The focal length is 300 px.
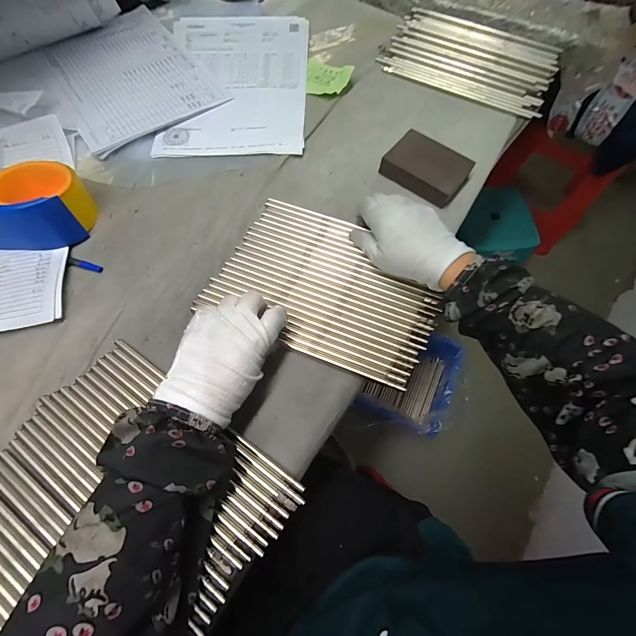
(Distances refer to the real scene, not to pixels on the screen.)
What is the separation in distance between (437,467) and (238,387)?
0.92 meters

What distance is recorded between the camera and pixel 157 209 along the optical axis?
15.06 inches

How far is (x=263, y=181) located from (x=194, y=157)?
107 millimetres

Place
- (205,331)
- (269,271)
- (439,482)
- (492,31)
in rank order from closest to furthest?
(205,331) < (269,271) < (492,31) < (439,482)

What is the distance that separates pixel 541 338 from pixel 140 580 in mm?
322

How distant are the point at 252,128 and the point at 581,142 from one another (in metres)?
1.10

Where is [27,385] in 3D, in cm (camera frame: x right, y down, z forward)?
(-28.7, 6.6, 30.1)

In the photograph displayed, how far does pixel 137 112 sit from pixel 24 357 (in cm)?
36.6

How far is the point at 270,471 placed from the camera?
26.8 cm

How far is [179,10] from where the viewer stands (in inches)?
20.86

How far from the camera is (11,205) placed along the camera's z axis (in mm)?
310

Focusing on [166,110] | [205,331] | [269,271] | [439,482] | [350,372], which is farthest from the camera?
[439,482]

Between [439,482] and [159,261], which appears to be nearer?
[159,261]

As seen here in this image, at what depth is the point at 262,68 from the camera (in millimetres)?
487

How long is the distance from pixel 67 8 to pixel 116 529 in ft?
2.37

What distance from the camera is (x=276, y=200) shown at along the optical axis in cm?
38.6

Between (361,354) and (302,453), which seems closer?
(302,453)

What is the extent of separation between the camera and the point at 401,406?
40.71 inches

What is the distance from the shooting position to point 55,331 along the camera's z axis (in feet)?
1.05

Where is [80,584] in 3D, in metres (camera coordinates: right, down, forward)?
(-0.127, 0.143, 0.163)

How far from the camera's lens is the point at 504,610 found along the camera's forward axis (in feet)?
0.62

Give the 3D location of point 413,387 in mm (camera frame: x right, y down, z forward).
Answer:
(332, 242, 1055)

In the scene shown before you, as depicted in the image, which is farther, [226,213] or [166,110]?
[166,110]
